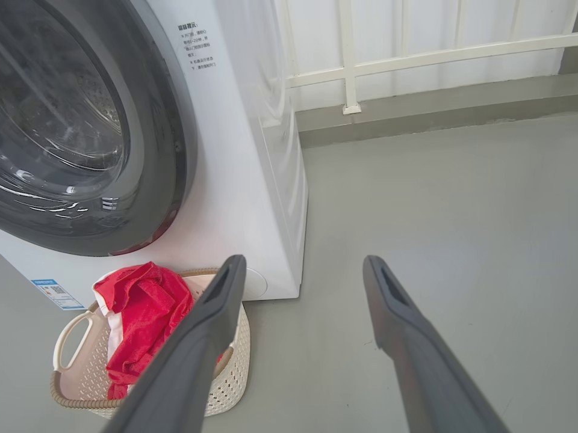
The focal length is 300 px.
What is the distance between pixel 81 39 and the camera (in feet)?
0.982

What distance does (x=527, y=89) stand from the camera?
1.064 metres

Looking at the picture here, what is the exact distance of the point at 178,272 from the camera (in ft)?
1.762

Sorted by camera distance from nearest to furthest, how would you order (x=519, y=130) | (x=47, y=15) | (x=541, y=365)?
(x=47, y=15), (x=541, y=365), (x=519, y=130)

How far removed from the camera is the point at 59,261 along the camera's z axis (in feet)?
1.841

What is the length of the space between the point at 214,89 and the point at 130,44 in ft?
0.299

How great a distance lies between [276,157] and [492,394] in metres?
0.468

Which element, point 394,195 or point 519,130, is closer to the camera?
point 394,195

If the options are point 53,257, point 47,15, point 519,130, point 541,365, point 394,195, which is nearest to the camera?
point 47,15

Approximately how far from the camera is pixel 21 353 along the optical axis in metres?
0.634

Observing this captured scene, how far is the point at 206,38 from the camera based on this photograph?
310 millimetres

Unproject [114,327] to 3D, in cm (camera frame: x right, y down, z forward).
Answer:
(-29.5, 18.9, 49.3)

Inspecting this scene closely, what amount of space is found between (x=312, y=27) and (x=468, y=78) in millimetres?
670

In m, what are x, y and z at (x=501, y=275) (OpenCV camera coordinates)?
(0.402, 0.112, 0.539)

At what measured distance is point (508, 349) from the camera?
0.430m

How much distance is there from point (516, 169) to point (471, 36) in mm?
555

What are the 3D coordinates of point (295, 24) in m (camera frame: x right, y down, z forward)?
(0.023, -0.674, 1.018)

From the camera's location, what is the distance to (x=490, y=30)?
99.2 cm

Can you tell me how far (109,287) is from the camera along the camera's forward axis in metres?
0.482

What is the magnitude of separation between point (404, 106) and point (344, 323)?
3.075ft

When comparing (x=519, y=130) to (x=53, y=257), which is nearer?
(x=53, y=257)

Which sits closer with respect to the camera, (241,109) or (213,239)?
(241,109)

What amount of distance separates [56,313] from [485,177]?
3.889 feet
